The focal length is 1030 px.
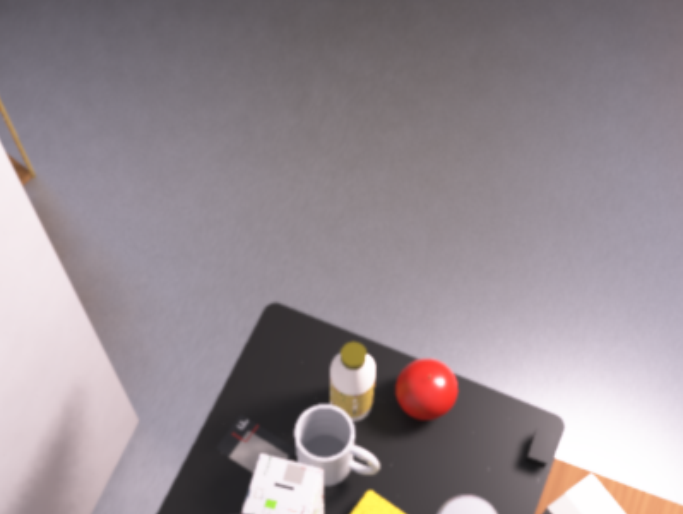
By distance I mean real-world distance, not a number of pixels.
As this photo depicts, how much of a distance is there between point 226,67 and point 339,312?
656mm

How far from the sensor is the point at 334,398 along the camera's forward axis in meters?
1.257

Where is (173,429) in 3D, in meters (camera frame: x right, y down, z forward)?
(-0.316, 0.324, 1.937)

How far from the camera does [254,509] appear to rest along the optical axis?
1047mm

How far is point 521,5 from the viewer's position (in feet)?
8.025

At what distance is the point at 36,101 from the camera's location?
229.3cm

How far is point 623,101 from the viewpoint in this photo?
2.317m

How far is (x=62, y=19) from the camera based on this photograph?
240.3 centimetres

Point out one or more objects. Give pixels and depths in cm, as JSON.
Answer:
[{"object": "block", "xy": [540, 448], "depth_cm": 126.1}, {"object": "box", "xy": [288, 506], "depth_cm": 104.9}, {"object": "mug", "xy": [327, 441], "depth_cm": 128.3}]

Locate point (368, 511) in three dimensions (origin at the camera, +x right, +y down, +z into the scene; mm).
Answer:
(32, 305, 1218)

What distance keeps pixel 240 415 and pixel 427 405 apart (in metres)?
0.240

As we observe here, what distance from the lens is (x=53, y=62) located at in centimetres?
234.5

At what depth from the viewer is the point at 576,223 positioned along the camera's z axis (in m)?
2.163
